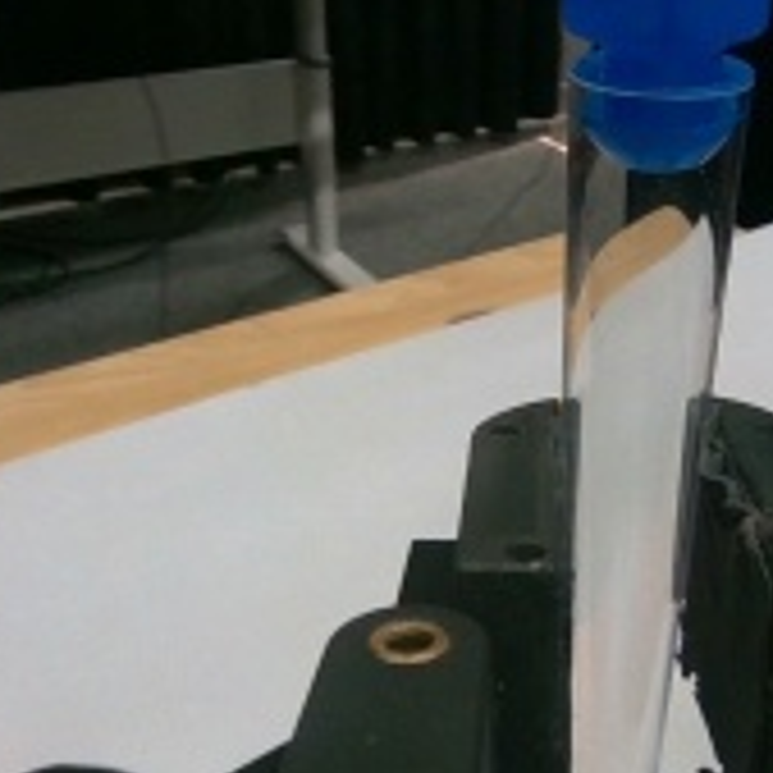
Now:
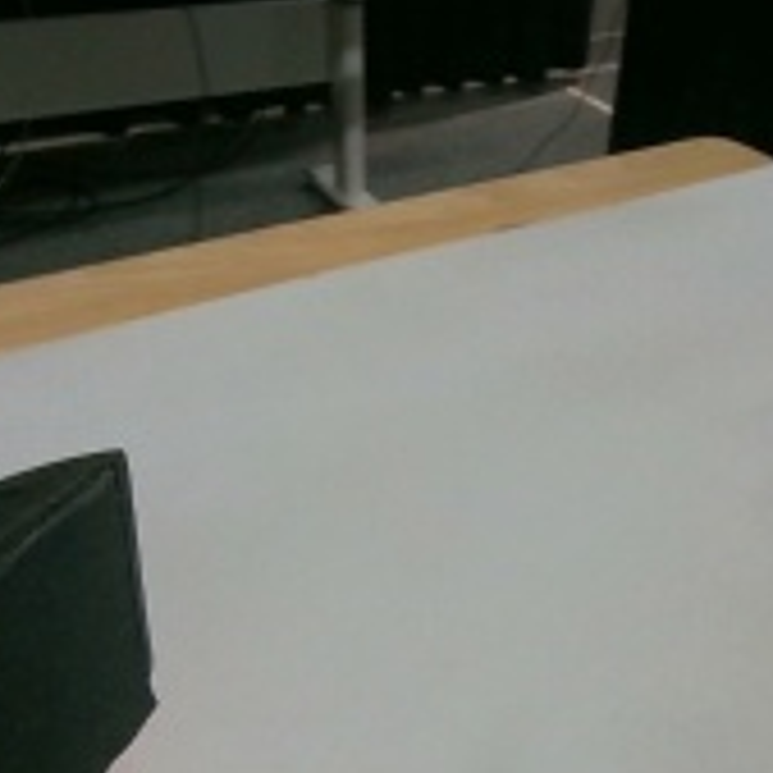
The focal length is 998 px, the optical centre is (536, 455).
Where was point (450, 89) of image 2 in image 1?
[422, 142]
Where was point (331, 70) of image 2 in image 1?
[299, 132]
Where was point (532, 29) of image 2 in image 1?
[503, 78]
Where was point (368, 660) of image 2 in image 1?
out of view
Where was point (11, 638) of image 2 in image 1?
on the gripper
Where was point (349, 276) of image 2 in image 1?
[295, 383]
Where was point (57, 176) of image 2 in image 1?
[27, 245]
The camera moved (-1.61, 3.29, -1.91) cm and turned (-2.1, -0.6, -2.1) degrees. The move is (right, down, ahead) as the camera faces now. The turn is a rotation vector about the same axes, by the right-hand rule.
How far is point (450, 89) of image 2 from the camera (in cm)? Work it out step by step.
Same point in image 1: (422, 142)
Lens distortion: small
With the camera's turn undone = (422, 142) rotated by (2.1, 0.6, 2.1) degrees = (444, 98)
Parallax in y = 98 - 89 = 9 px, too small to triangulate
Depth by eye ≈ 256.7 cm
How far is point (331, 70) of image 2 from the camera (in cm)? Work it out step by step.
Same point in image 1: (299, 132)
Lens distortion: small
With the camera's turn undone = (299, 132) rotated by (2.1, 0.6, 2.1) degrees = (320, 84)
Parallax in y = 84 - 70 = 14 px
Pixels from centre = 84 - 455 = -371 px
Depth = (focal length × move down - pixels from centre × move ahead) / parallax = (998 × 3.29 - (-371) × (-1.91)) / 14 = (3283.42 - 708.61) / 14 = 2574.81 / 14 = 183.9 cm
